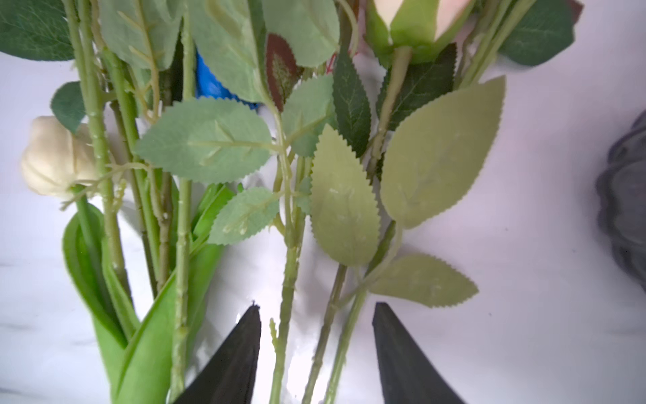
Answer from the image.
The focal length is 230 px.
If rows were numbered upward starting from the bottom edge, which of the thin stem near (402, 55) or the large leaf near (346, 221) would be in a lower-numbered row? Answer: the large leaf
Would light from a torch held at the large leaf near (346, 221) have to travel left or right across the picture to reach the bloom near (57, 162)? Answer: left
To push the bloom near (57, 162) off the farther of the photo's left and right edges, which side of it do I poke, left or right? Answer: left
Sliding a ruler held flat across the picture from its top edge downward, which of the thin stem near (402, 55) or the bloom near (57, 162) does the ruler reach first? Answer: the thin stem
